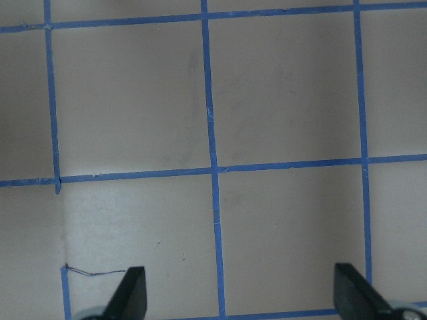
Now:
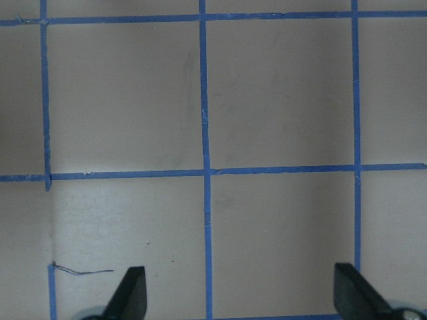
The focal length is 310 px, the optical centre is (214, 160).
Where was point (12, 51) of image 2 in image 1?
[18, 56]
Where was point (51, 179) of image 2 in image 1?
[61, 181]
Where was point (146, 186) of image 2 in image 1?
[155, 186]
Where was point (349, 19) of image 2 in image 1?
[351, 13]
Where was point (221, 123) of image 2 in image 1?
[226, 120]
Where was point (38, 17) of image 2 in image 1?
[42, 22]
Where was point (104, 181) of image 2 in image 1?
[113, 182]
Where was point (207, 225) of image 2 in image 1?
[216, 222]
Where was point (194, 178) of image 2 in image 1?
[202, 176]
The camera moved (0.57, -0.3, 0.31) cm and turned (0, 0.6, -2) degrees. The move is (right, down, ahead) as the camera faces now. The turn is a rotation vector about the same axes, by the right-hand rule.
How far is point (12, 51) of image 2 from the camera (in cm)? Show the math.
In image 1: (18, 56)
Lens distortion: small
With the camera's turn undone = (18, 56) rotated by (0, -0.6, 2) degrees = (17, 48)
Shift in x = 17 - 12 = 5 px, too small to triangulate
Depth by eye ≈ 47.3 cm
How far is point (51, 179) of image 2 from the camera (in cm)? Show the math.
In image 1: (61, 181)
Lens distortion: small
With the camera's turn undone = (61, 181) rotated by (0, -0.6, 2) degrees = (56, 176)
Shift in x = 56 - 51 = 5 px, too small to triangulate
Depth by eye ≈ 48.1 cm
